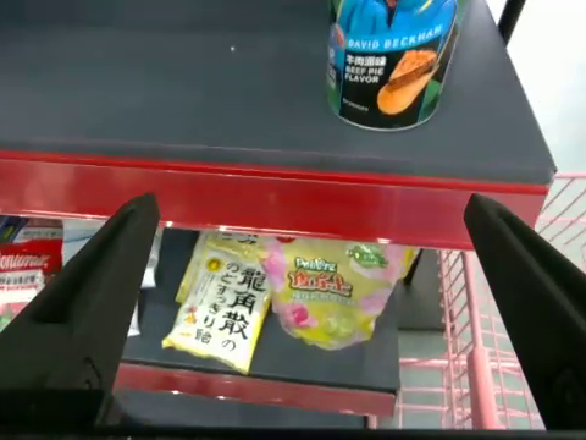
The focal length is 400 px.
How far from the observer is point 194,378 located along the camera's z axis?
56.1 cm

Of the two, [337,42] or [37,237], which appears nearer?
[337,42]

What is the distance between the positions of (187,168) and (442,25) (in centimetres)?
14.1

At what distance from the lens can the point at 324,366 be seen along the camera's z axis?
0.560 m

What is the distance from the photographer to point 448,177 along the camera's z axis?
0.212 meters

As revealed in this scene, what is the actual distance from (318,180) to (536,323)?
0.135 meters

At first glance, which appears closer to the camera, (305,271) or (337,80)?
(337,80)

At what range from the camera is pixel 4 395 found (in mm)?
61

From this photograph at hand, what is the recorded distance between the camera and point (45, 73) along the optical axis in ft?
0.888

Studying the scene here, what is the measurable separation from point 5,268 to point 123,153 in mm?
540

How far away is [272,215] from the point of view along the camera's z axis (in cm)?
22.3

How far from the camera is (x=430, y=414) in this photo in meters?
0.978

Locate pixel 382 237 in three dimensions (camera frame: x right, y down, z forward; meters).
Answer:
(0.050, 0.010, 0.225)

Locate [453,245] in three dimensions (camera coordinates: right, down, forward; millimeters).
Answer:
(89, 14, 225)

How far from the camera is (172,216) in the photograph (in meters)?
0.229

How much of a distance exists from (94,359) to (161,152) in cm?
15.6

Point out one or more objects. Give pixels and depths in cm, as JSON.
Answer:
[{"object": "pink cart", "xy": [482, 377], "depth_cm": 34.5}, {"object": "green-black can", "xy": [393, 61], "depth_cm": 19.2}]

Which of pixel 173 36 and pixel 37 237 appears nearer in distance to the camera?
pixel 173 36
